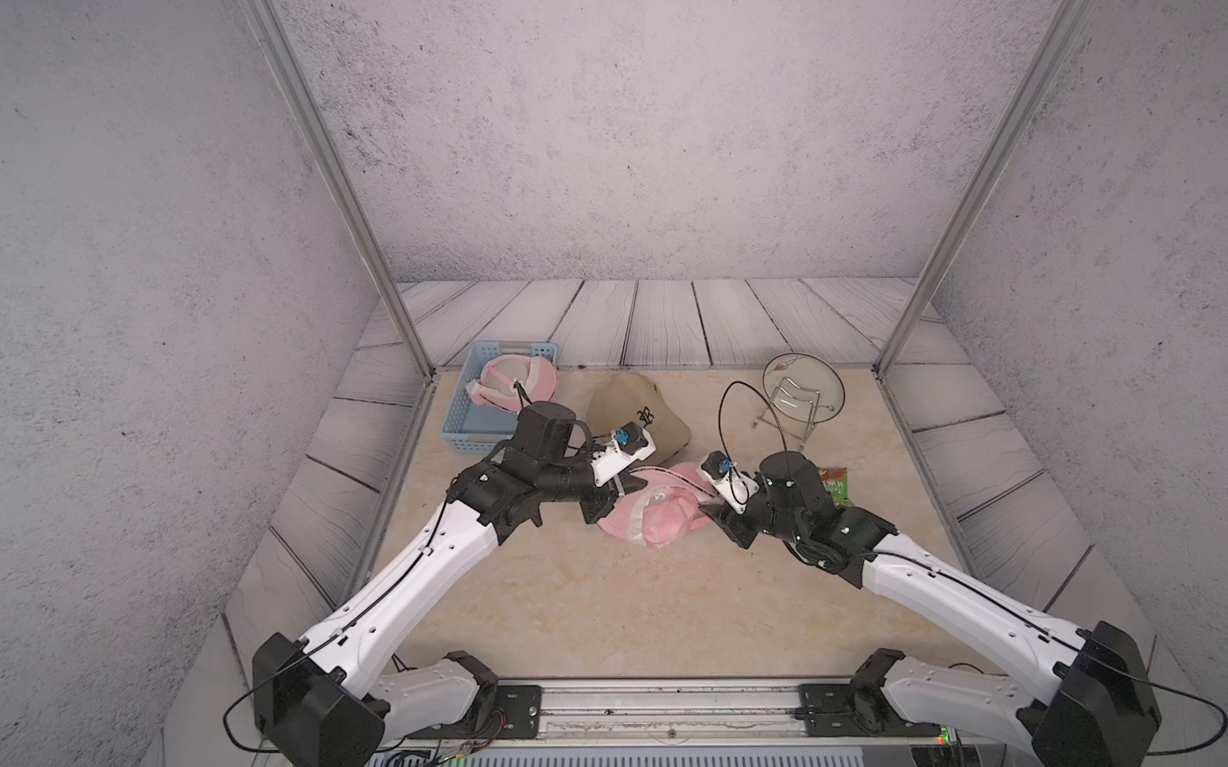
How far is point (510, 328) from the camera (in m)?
1.174
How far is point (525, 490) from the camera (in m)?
0.531
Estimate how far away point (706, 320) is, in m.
1.163
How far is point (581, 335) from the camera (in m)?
1.191
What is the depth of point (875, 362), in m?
1.262
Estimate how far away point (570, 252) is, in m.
1.033
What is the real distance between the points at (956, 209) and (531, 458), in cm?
95.9
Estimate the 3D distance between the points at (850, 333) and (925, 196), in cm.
34.8
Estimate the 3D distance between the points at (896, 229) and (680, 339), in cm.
51.1
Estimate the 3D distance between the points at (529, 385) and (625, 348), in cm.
26.8
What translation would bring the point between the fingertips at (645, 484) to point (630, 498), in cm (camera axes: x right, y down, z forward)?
-2.1, 1.9, -1.1
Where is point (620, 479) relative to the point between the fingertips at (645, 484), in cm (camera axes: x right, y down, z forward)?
-3.5, -1.8, -7.0
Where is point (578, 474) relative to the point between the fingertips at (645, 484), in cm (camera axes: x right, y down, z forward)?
-8.9, -2.7, -8.9
